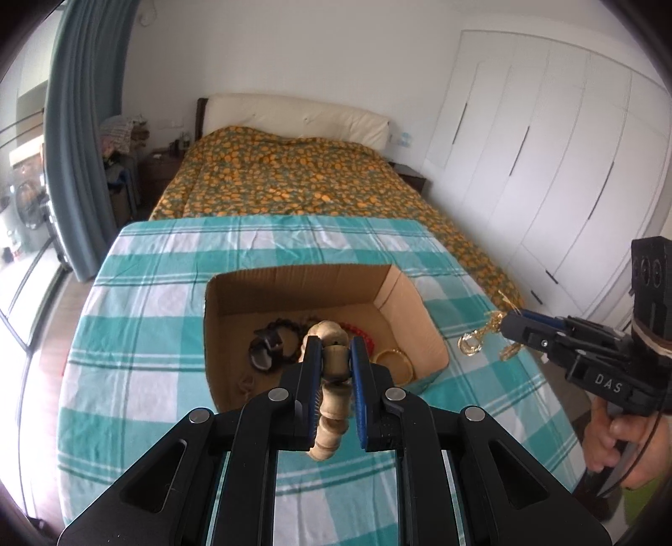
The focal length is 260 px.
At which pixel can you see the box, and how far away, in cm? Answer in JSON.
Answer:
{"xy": [319, 294], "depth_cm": 41.5}

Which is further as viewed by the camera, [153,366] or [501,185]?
[501,185]

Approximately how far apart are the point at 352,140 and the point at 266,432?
243.9cm

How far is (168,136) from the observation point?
1.694 meters

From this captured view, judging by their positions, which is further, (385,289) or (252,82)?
(252,82)

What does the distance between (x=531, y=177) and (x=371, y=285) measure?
1.962 m

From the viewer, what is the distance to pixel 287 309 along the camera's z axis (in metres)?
0.415

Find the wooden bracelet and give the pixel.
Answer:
[332, 403]

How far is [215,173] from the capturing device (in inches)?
57.83

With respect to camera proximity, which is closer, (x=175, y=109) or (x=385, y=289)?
(x=385, y=289)

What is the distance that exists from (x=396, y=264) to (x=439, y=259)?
14.8 centimetres

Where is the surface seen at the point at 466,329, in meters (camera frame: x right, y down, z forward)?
(0.271, 0.104, 0.474)

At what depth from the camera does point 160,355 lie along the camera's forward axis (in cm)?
30.2

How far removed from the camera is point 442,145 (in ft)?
7.648

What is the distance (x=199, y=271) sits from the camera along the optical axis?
0.443 metres

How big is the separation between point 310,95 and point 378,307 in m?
2.189

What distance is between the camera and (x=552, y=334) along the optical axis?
12.4 cm

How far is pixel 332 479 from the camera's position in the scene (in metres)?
0.239

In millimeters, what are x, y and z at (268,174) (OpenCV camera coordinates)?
(-429, -687, 1587)
